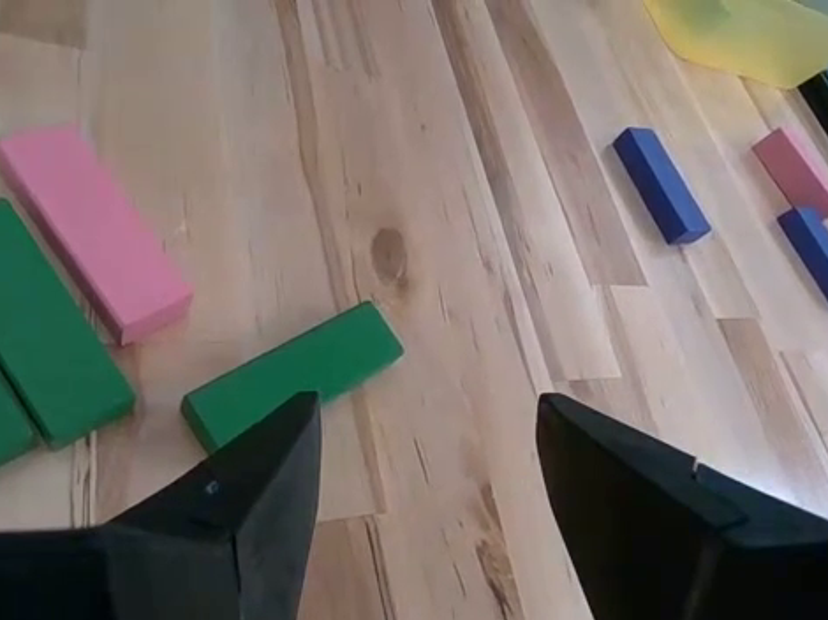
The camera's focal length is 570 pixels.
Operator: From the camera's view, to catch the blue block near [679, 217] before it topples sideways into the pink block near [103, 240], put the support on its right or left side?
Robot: Left
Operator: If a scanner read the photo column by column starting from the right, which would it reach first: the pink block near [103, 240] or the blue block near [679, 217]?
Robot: The blue block
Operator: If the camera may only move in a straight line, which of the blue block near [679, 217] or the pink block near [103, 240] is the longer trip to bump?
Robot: The blue block
